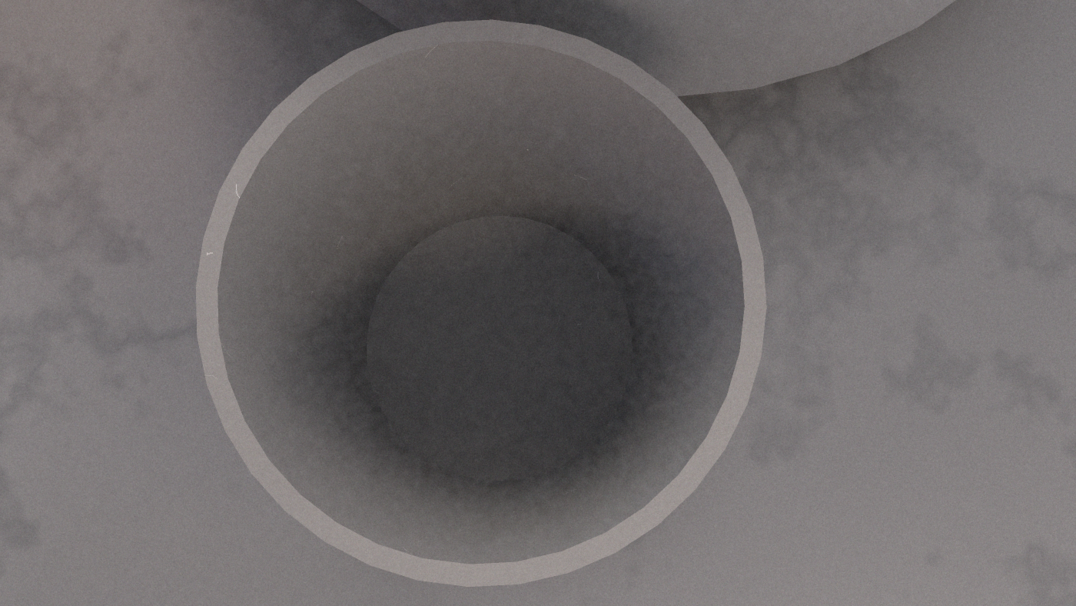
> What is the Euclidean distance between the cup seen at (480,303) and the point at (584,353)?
0.8 inches
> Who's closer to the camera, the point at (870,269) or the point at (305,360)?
the point at (305,360)
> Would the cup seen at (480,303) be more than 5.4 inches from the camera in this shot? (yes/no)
yes
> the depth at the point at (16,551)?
11.3 inches
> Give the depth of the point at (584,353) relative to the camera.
11.2 inches
